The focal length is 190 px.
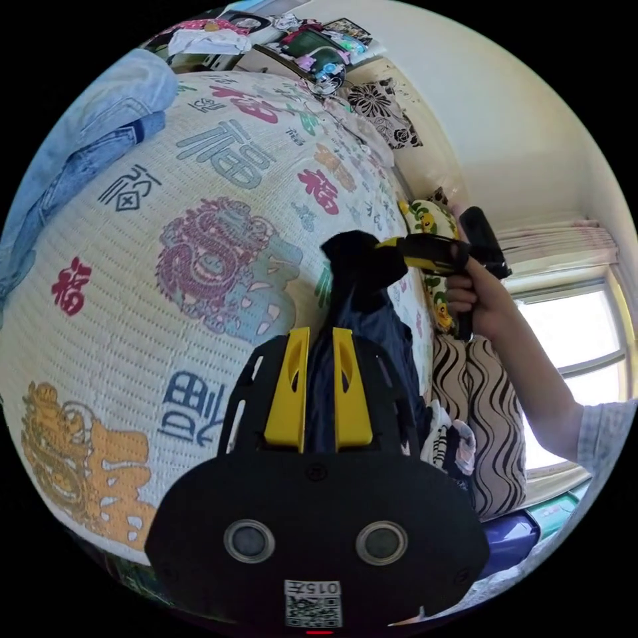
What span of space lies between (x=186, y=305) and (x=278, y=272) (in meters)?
0.130

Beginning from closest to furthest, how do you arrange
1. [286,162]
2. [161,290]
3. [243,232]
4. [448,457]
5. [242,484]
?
1. [242,484]
2. [161,290]
3. [243,232]
4. [286,162]
5. [448,457]

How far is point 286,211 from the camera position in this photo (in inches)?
10.81

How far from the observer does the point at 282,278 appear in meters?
0.253

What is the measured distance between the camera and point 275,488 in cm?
4.1

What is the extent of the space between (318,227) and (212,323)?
262 millimetres

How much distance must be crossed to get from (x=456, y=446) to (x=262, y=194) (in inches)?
40.13

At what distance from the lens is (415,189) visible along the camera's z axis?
1.370 meters

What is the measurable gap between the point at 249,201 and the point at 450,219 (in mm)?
1507

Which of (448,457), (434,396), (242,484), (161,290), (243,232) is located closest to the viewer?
(242,484)

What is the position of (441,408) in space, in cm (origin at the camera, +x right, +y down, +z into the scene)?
(56.4, 39.0, 72.1)

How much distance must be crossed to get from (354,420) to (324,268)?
293 millimetres

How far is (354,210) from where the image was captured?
47.0 centimetres

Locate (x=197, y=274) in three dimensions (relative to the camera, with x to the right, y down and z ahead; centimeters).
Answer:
(-13.2, -5.3, 16.9)

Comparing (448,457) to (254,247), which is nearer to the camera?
(254,247)

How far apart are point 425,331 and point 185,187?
1092 mm

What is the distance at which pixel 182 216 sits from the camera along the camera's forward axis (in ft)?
0.507

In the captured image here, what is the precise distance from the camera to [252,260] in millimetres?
221

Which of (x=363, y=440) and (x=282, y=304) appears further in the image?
(x=282, y=304)

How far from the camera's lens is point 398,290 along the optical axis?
1.990 feet

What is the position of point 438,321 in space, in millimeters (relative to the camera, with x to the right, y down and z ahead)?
(752, -24, 1067)

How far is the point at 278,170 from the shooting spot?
0.274m

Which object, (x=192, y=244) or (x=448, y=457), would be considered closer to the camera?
(x=192, y=244)
